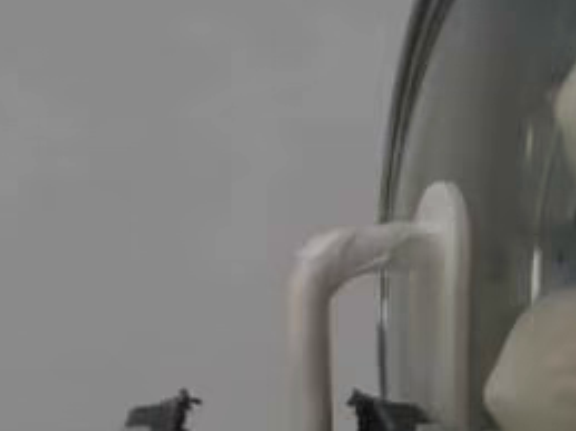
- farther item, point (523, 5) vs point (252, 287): Point (252, 287)
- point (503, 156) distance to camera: 0.313 metres
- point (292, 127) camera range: 0.583 metres
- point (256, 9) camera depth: 0.596 metres
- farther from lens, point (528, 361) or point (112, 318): Point (112, 318)
